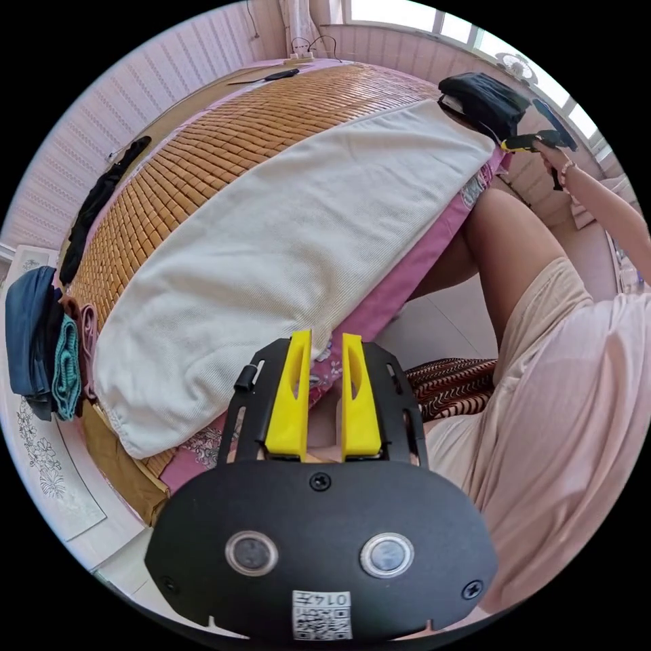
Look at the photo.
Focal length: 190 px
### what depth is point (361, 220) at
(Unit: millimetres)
Around 232 mm.

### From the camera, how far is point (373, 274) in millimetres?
Around 232 mm.

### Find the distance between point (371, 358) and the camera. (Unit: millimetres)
Around 99 mm.

